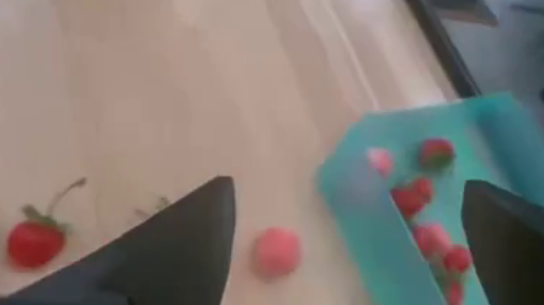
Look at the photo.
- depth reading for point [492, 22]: 2967 millimetres
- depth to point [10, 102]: 294 millimetres
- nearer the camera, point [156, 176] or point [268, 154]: point [156, 176]
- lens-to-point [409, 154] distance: 452 millimetres
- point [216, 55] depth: 394 millimetres
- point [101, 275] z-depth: 65 millimetres
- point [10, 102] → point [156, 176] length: 96 millimetres
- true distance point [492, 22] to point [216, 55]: 3081 millimetres
